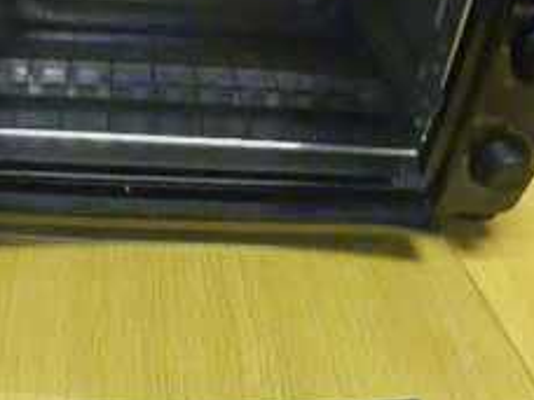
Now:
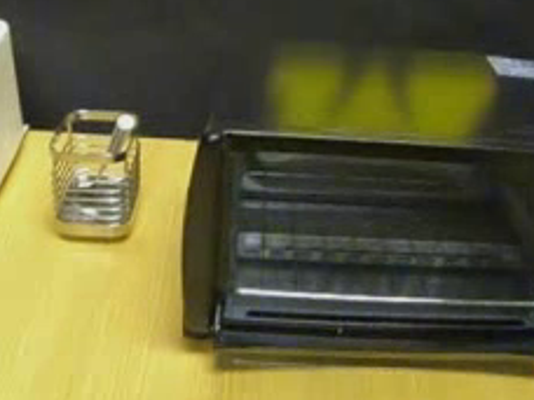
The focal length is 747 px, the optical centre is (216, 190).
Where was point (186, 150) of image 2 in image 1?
out of view
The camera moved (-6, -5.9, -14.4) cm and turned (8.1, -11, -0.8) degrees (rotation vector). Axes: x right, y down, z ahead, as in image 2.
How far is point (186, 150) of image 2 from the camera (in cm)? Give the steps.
Same point in image 1: out of view, so can't triangulate
Estimated depth ~ 82.0 cm
